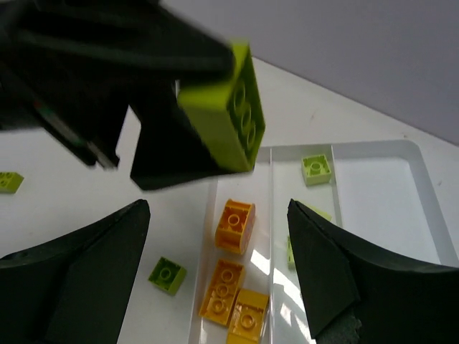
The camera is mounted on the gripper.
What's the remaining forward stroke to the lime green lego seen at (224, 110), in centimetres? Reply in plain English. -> Along the tool axis, the lime green lego seen at (224, 110) sits beyond the tool tip by 0.7 centimetres.
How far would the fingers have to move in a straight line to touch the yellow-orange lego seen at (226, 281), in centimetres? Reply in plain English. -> From the fingertips, the distance to the yellow-orange lego seen at (226, 281) comes to 18.7 centimetres.
